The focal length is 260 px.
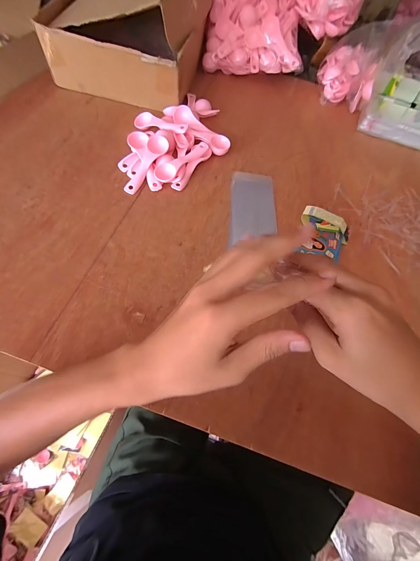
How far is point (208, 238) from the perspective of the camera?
39.4 cm

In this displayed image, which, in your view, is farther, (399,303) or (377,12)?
(377,12)

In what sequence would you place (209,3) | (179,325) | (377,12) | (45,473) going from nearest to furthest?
(179,325) < (209,3) < (377,12) < (45,473)

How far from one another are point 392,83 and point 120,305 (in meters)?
0.719

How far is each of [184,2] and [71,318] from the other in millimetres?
538

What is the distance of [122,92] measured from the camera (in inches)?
20.35

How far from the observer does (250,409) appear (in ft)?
0.959

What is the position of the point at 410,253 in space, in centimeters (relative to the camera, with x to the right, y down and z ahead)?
(32.8, -4.5, 41.9)

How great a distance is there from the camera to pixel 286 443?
11.12 inches

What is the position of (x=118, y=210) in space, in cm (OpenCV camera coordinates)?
(-14.2, -10.9, 39.6)

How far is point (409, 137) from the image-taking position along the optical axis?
543mm

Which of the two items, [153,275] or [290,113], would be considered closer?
[153,275]

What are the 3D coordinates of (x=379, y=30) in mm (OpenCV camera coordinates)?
(410, -603, 618)

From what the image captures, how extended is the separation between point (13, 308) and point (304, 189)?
0.485m

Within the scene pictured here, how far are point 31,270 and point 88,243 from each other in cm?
7.9

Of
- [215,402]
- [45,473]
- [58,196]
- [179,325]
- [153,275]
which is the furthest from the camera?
[45,473]

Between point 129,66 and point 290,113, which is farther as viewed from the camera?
point 290,113

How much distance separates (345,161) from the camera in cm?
51.7

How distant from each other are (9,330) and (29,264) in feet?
0.295

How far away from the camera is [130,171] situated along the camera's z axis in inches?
17.26

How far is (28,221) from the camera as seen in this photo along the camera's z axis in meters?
0.380

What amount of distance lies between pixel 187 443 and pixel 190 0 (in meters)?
0.820

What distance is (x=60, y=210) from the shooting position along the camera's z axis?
0.379 metres
